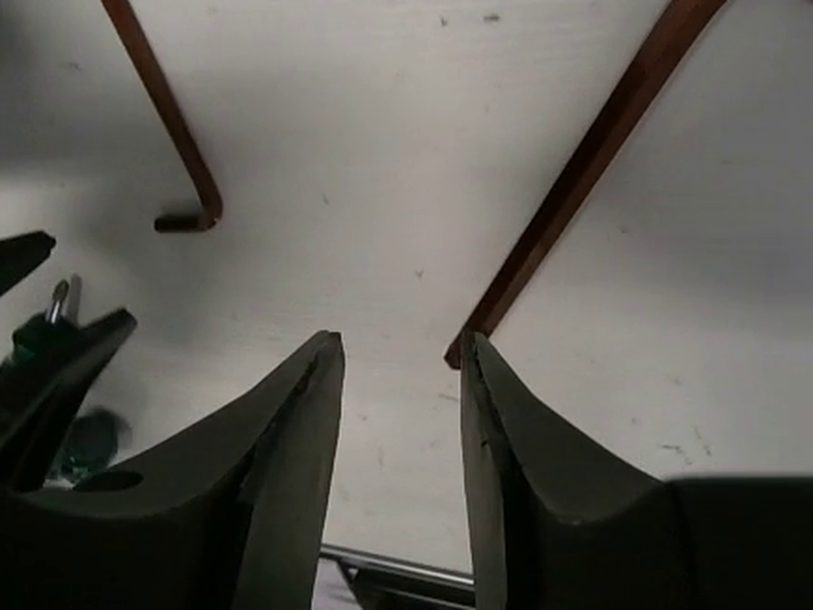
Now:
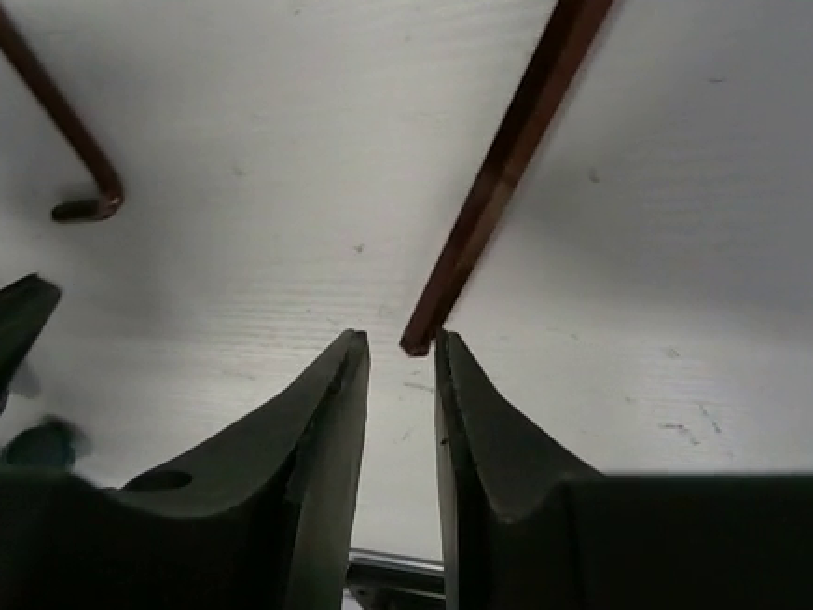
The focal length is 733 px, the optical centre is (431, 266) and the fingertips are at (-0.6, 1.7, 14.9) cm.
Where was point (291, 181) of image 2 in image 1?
[371, 213]
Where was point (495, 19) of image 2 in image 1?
[560, 100]
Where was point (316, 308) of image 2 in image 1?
[373, 323]
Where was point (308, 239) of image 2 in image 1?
[377, 262]
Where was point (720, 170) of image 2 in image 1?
[727, 230]
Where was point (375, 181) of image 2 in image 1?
[444, 218]
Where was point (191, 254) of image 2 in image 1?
[271, 268]
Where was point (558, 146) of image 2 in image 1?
[599, 203]
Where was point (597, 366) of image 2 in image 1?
[611, 389]
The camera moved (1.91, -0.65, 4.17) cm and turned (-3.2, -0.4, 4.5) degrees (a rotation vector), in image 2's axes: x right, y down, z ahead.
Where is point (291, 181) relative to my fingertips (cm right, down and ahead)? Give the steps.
In image 1: (371, 213)
Lens distortion: small
With the camera's turn undone = (371, 213) rotated by (3.2, 0.4, -4.5) degrees = (370, 176)
Shift in x = 370 − 291 = 79 px
Pixels from centre = 370 − 431 = -61 px
Depth = (focal length × move right − pixels from centre × move ahead) / shift = (733 × 1.91 − (-61) × 4.17) / 79 = (1400.03 − (-254.37)) / 79 = 1654.4 / 79 = 20.9 cm
Right of the camera = (x − centre x) × depth / focal length = (291 − 431) × 20.9 / 733 = -4.0 cm
Down from the camera = (y − centre y) × depth / focal length = (181 − 266) × 20.9 / 733 = -2.4 cm
Offset = (right, down, depth) − fingertips = (-4.0, -2.4, 20.9) − (-0.6, 1.7, 14.9) = (-3.4, -4.1, 6.0) cm
Between the fingers? no
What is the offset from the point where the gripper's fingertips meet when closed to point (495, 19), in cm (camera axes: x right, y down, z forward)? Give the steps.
In image 1: (560, 100)
Lens distortion: small
With the camera's turn undone = (560, 100) rotated by (3.2, 0.4, -4.5) degrees = (552, 46)
Shift in x = 552 − 495 = 57 px
Pixels from centre = 552 − 431 = 121 px
Depth = (focal length × move right − pixels from centre × move ahead) / shift = (733 × 1.91 − 121 × 4.17) / 57 = (1400.03 − 504.57) / 57 = 895.46 / 57 = 15.7 cm
Right of the camera = (x − centre x) × depth / focal length = (495 − 431) × 15.7 / 733 = 1.4 cm
Down from the camera = (y − centre y) × depth / focal length = (19 − 266) × 15.7 / 733 = -5.3 cm
Offset = (right, down, depth) − fingertips = (1.4, -5.3, 15.7) − (-0.6, 1.7, 14.9) = (2.0, -7.0, 0.8) cm
Between the fingers? no
